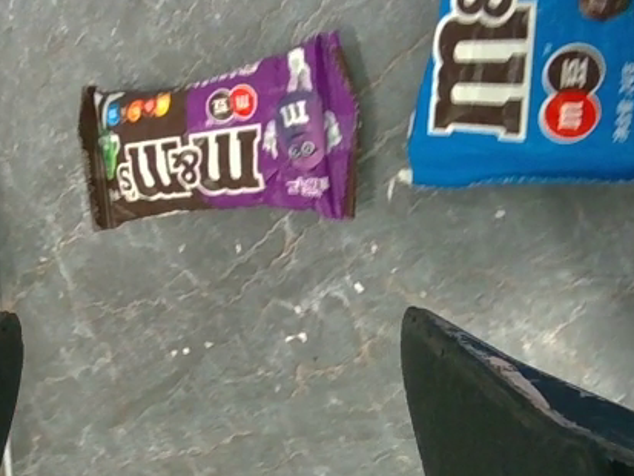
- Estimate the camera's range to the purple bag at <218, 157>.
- about 23.7cm
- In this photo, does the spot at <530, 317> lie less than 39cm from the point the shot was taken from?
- yes
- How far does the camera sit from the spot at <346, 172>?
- about 22.4cm
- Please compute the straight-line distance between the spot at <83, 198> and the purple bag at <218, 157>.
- about 10.3cm
